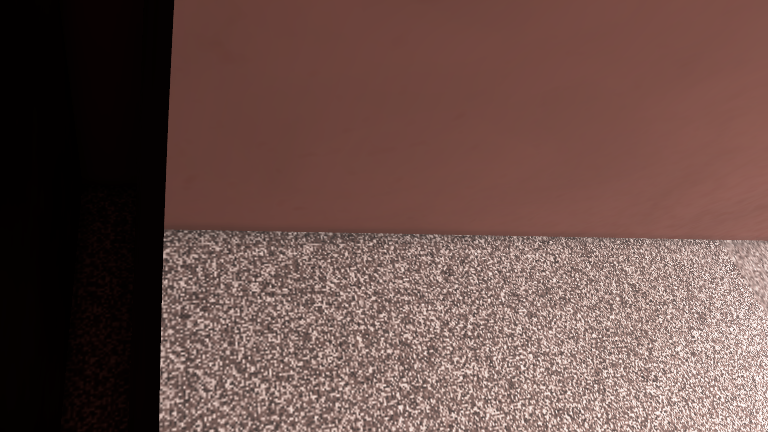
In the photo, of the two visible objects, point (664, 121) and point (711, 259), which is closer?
point (664, 121)

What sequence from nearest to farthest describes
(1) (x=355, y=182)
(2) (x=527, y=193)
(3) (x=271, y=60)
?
(3) (x=271, y=60), (1) (x=355, y=182), (2) (x=527, y=193)

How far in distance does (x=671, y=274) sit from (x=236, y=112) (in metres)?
1.563

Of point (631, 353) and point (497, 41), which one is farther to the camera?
point (631, 353)

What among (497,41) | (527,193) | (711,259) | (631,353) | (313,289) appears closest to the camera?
(497,41)

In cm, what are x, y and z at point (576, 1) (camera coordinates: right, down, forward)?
(26.8, -29.8, 69.6)

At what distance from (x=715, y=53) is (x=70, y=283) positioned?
3.928 ft

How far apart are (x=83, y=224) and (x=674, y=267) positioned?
1.766 metres

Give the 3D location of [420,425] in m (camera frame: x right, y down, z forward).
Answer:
(0.079, 0.454, 1.083)

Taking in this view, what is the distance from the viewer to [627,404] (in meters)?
1.350

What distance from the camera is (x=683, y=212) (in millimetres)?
1568

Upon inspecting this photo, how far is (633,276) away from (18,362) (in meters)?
1.616

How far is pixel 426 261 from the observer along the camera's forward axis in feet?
4.263

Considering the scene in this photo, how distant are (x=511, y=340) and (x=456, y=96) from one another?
0.723 meters

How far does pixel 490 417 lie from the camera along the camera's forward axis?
1.162 meters

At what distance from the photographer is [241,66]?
68.9 centimetres

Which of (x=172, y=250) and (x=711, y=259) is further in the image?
(x=711, y=259)

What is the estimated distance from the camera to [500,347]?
1267 millimetres

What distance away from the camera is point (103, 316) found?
3.054 feet

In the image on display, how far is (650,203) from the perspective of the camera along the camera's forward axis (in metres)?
1.445

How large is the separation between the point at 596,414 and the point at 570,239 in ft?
1.713

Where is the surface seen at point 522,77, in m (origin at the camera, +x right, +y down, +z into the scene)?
(0.228, -0.228, 0.823)

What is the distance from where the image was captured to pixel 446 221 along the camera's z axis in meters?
1.291
